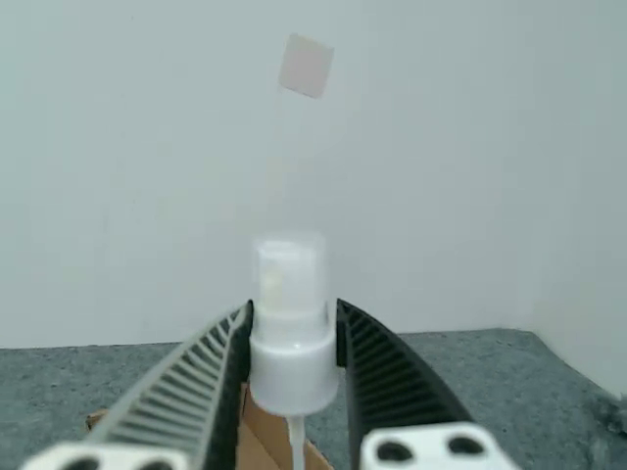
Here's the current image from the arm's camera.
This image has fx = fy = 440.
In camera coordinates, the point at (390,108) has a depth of 56.2 cm.
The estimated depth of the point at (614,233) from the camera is 73.2 cm.
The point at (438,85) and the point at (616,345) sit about 52.1 cm from each other.
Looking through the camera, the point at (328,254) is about 62.1 cm away.
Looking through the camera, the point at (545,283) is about 82.2 cm away.
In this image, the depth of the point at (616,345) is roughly 72.0 cm.
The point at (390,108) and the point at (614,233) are 46.3 cm apart.
